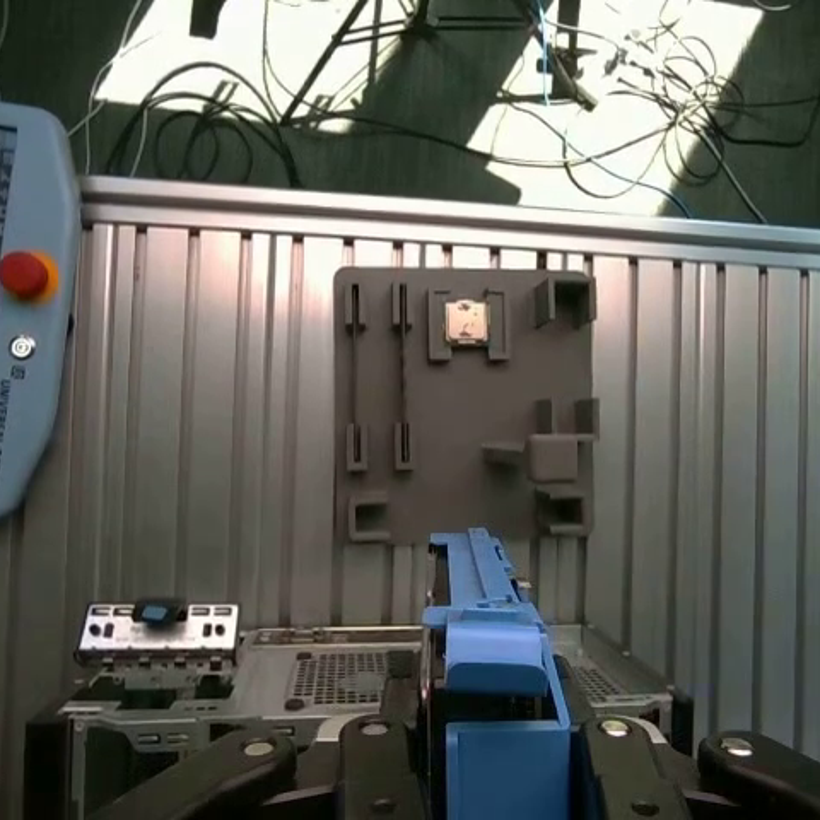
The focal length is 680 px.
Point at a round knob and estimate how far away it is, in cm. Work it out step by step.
Location: (24, 274)
Edges: (23, 251), (23, 298)
Size in the image = 298 - 251 = 47 px
Physical size ≈ 3.2 cm
Depth = focal length * physical size / size in the image = 680 * 3.2 / 47 = 46.3 cm
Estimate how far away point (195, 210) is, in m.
0.53
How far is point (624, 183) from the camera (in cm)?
147.3
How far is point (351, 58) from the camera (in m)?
1.39
